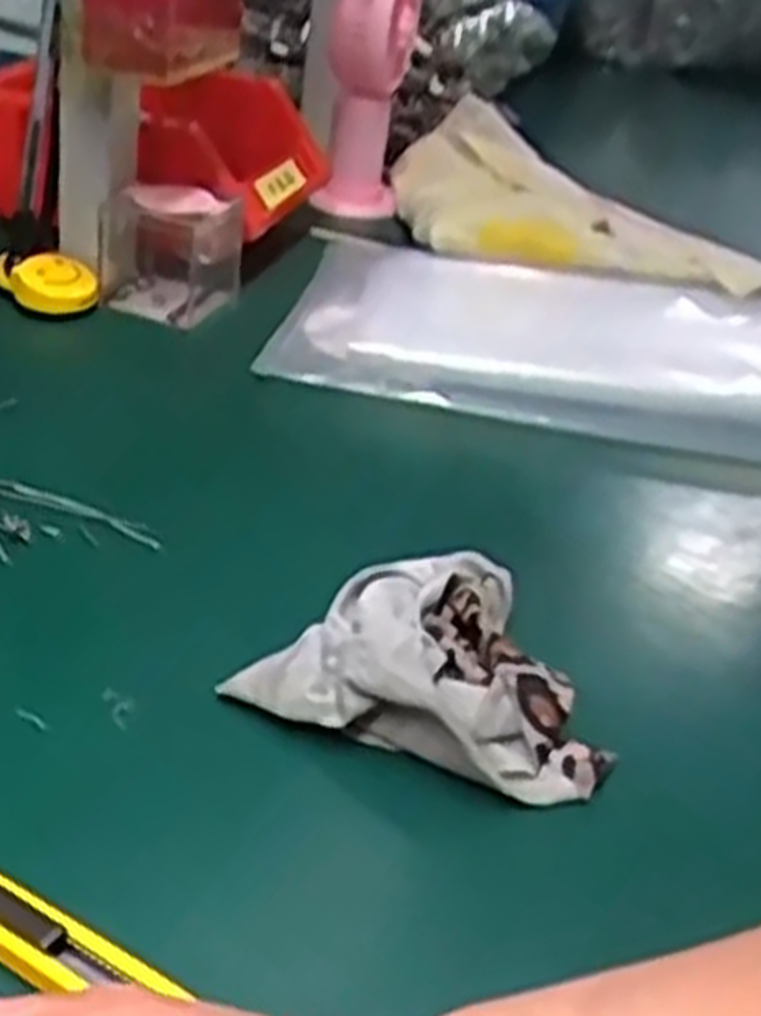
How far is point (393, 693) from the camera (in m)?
0.397
